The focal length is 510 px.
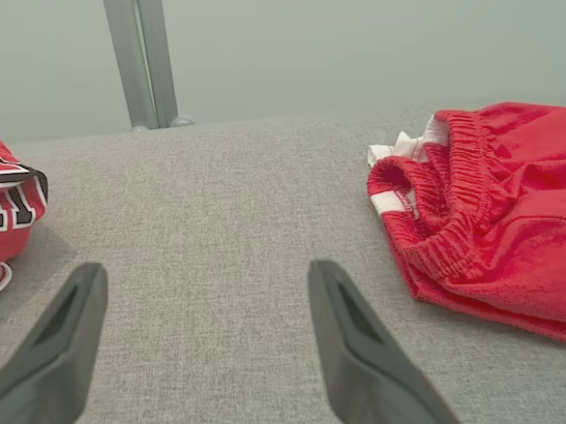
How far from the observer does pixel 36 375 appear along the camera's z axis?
2.85 inches

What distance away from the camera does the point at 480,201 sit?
0.25 m

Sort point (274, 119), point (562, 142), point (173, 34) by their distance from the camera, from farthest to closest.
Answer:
1. point (173, 34)
2. point (274, 119)
3. point (562, 142)

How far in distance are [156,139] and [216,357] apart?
0.23 metres

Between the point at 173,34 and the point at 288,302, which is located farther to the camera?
the point at 173,34

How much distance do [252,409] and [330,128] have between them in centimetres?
25.0

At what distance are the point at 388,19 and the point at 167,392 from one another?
1.878 feet

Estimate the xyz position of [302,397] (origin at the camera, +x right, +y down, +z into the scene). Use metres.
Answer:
(0.008, 0.072, 0.200)

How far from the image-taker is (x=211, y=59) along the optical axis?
665 mm

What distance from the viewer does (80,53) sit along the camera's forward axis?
62.3 centimetres

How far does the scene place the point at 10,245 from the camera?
8.95 inches

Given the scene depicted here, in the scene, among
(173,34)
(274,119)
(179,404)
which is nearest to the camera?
(179,404)

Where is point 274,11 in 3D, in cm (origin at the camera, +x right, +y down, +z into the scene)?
(-1.2, -24.4, 64.1)

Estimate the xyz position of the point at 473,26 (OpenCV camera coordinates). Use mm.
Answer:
(222, -220, 661)

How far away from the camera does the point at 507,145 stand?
29.8 cm

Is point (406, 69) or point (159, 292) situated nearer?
point (159, 292)

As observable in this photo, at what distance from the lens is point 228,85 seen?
0.68 m

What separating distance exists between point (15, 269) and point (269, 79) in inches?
19.30

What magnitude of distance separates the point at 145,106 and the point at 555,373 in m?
0.59

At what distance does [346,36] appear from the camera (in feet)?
2.17

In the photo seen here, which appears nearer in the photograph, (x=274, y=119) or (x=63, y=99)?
(x=274, y=119)

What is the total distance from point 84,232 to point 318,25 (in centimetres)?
46.7

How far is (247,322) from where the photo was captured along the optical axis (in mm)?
228
